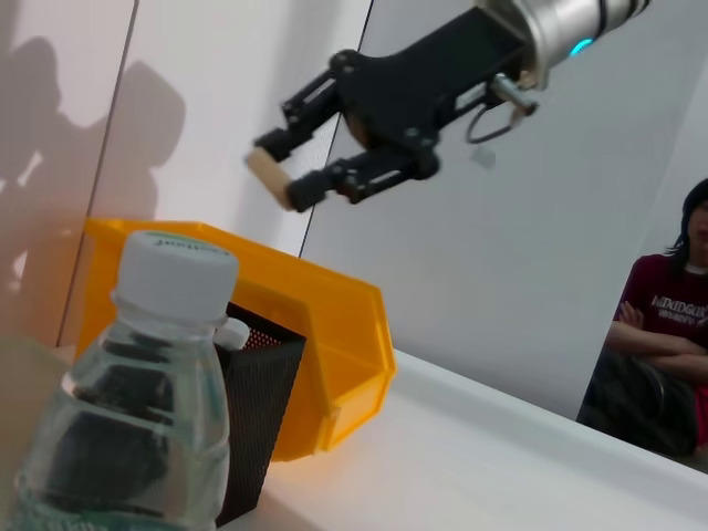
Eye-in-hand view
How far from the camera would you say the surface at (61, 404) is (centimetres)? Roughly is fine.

Approximately 19 cm.

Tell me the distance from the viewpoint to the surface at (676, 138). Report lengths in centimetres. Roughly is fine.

I'd say 75 cm.

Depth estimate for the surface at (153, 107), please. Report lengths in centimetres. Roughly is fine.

55 cm.

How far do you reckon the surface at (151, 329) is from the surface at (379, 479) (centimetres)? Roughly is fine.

approx 34 cm

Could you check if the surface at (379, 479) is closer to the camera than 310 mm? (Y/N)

N

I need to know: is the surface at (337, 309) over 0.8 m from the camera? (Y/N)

N

